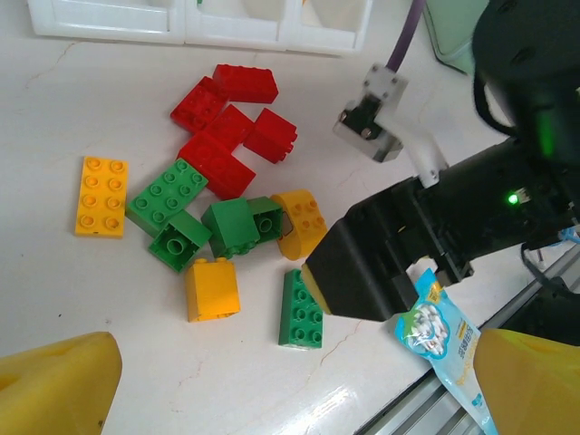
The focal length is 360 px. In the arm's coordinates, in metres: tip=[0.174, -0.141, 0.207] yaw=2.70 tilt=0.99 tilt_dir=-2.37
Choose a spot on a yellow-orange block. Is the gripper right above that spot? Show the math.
Yellow-orange block: pixel (304, 230)
Where the gripper would land: (163, 375)
Offset right in the picture ≈ 0.094 m
Offset up in the picture ≈ 0.114 m
Picture right, in the arm's axes = (cos(yaw), sin(yaw)) = (cos(2.70), sin(2.70)) = (-0.904, 0.427)
Picture up, in the arm's axes = (-sin(yaw), cos(yaw)) = (-0.427, -0.904)
Move = offset right * picture right + offset up * picture up = 0.094 * (-0.904, 0.427) + 0.114 * (-0.427, -0.904) = (-0.134, -0.063) m
Goal = tip + move = (0.174, -0.141) + (-0.134, -0.063) = (0.040, -0.204) m
Length of the move = sqrt((-0.134)^2 + (-0.063)^2) = 0.148 m
Lined up (within 0.02 m)? 0.148 >= 0.02, so no
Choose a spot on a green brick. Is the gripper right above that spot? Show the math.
Green brick: pixel (168, 195)
Where the gripper would land: (163, 375)
Offset right in the picture ≈ -0.019 m
Offset up in the picture ≈ 0.130 m
Picture right, in the arm's axes = (cos(yaw), sin(yaw)) = (cos(2.70), sin(2.70)) = (-0.904, 0.427)
Picture up, in the arm's axes = (-sin(yaw), cos(yaw)) = (-0.427, -0.904)
Move = offset right * picture right + offset up * picture up = -0.019 * (-0.904, 0.427) + 0.130 * (-0.427, -0.904) = (-0.038, -0.126) m
Goal = tip + move = (0.174, -0.141) + (-0.038, -0.126) = (0.136, -0.267) m
Length of the move = sqrt((-0.038)^2 + (-0.126)^2) = 0.132 m
Lined up (within 0.02 m)? 0.132 >= 0.02, so no
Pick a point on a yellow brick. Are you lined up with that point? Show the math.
Yellow brick: pixel (103, 178)
Where the gripper would land: (163, 375)
Offset right in the picture ≈ -0.067 m
Offset up in the picture ≈ 0.137 m
Picture right, in the arm's axes = (cos(yaw), sin(yaw)) = (cos(2.70), sin(2.70)) = (-0.904, 0.427)
Picture up, in the arm's axes = (-sin(yaw), cos(yaw)) = (-0.427, -0.904)
Move = offset right * picture right + offset up * picture up = -0.067 * (-0.904, 0.427) + 0.137 * (-0.427, -0.904) = (0.002, -0.152) m
Goal = tip + move = (0.174, -0.141) + (0.002, -0.152) = (0.176, -0.293) m
Length of the move = sqrt(0.002^2 + (-0.152)^2) = 0.152 m
Lined up (within 0.02 m)? 0.152 >= 0.02, so no
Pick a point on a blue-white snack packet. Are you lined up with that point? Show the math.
Blue-white snack packet: pixel (433, 330)
Where the gripper would land: (163, 375)
Offset right in the picture ≈ 0.260 m
Offset up in the picture ≈ 0.044 m
Picture right, in the arm's axes = (cos(yaw), sin(yaw)) = (cos(2.70), sin(2.70)) = (-0.904, 0.427)
Picture up, in the arm's axes = (-sin(yaw), cos(yaw)) = (-0.427, -0.904)
Move = offset right * picture right + offset up * picture up = 0.260 * (-0.904, 0.427) + 0.044 * (-0.427, -0.904) = (-0.254, 0.071) m
Goal = tip + move = (0.174, -0.141) + (-0.254, 0.071) = (-0.080, -0.070) m
Length of the move = sqrt((-0.254)^2 + 0.071^2) = 0.264 m
Lined up (within 0.02 m)? 0.264 >= 0.02, so no
